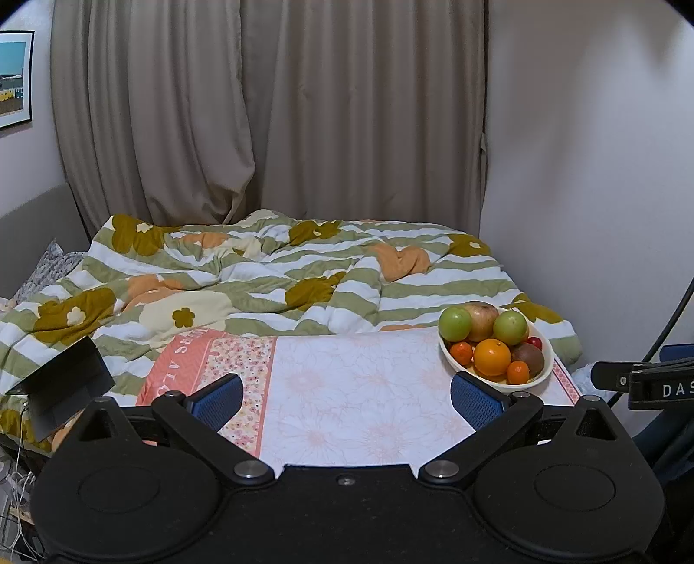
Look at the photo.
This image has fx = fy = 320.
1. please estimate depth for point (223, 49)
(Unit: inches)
38.3
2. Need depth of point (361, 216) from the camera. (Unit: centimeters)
160.2
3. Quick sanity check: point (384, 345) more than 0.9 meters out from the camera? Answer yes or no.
No
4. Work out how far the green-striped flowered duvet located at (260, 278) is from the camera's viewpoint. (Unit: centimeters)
100.8
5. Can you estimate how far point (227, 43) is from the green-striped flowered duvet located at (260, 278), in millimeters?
1032
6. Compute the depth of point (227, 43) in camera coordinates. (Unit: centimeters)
95.8
